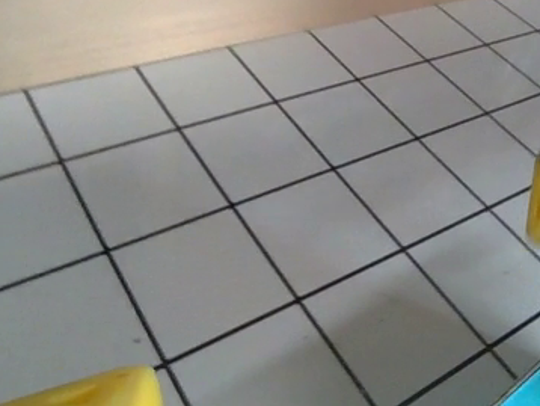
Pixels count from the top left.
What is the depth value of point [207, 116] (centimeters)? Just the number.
55.4
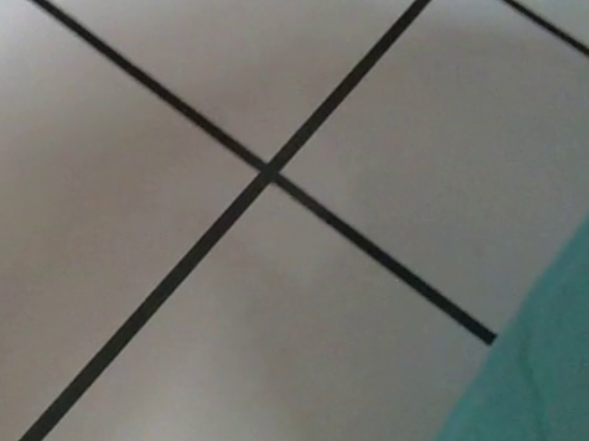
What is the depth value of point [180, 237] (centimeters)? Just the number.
17.9
